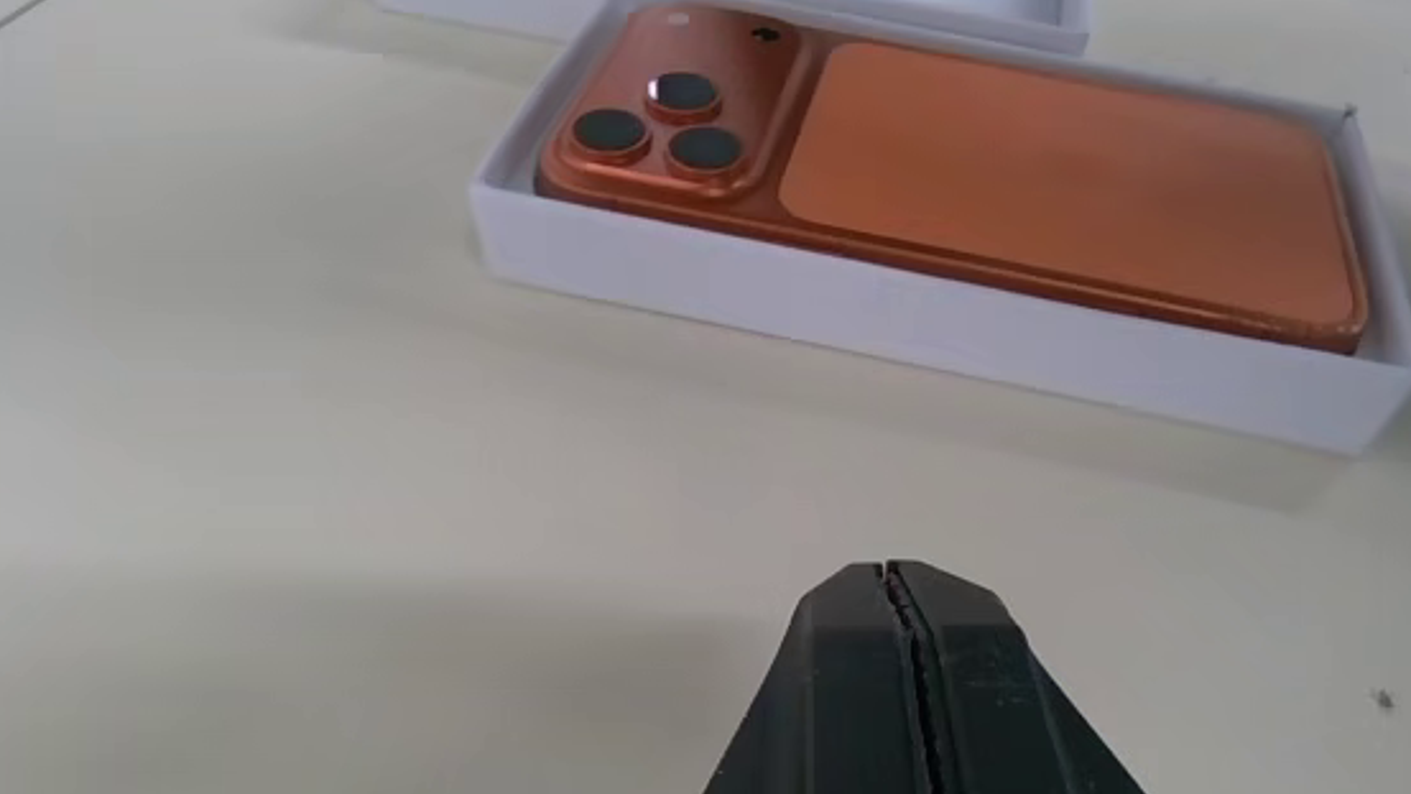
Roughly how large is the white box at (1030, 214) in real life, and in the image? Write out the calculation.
Actual size ≈ 17.1 cm
Endpoints: (522, 110), (1404, 292)
Apparent size = √((1404 - 522)² + (292 - 110)²) = 901 px
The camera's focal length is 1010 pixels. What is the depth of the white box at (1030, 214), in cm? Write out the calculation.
Depth = focal length · actual size / apparent size = 1010 · 17.1 / 901 = 19.2 cm
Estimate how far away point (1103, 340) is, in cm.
17.6
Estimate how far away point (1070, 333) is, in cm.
17.6
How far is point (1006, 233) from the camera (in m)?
0.180
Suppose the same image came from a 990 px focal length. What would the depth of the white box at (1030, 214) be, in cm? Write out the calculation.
Depth = focal length · actual size / apparent size = 990 · 17.1 / 901 = 18.8 cm
